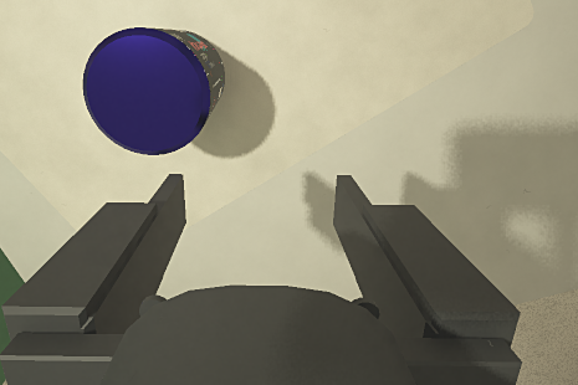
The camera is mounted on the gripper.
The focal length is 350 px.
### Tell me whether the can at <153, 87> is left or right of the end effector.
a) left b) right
a

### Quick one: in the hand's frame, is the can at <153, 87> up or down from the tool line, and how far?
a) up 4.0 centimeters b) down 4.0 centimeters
a

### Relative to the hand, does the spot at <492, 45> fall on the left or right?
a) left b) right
b

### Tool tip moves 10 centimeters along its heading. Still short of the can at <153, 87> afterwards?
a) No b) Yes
a

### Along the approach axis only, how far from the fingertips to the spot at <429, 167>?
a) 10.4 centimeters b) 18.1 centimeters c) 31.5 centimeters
b

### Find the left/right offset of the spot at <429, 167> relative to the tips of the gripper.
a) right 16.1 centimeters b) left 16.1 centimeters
a

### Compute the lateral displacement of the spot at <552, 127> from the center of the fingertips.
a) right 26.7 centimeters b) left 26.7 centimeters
a

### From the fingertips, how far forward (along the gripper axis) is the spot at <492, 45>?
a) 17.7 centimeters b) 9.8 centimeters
a

